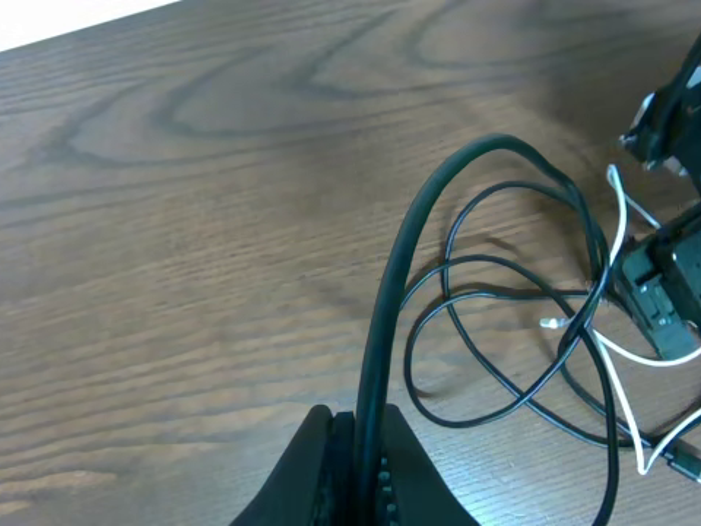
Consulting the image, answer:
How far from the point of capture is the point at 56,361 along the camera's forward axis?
1.128ft

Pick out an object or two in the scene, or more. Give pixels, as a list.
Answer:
- black cable [389, 314]
- white cable [612, 373]

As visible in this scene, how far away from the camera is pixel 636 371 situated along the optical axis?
33.4 centimetres

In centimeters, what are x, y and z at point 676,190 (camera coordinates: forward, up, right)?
(35.7, 5.5, 25.0)

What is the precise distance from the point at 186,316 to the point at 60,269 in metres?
0.104

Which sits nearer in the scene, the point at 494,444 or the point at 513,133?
the point at 494,444

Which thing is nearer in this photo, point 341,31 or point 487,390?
point 487,390

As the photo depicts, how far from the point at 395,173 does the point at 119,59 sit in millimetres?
245

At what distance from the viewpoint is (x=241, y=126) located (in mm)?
374

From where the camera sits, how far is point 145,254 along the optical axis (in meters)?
0.357

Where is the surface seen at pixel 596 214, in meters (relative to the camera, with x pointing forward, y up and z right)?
(0.355, 0.037, 0.186)

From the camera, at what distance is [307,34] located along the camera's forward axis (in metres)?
0.388

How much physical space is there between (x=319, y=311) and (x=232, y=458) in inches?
4.61

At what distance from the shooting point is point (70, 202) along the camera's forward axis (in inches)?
14.41

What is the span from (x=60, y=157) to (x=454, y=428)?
363 mm

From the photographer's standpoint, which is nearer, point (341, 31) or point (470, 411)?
point (470, 411)

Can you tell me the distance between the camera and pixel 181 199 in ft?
1.195

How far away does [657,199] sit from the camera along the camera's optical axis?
0.356 meters
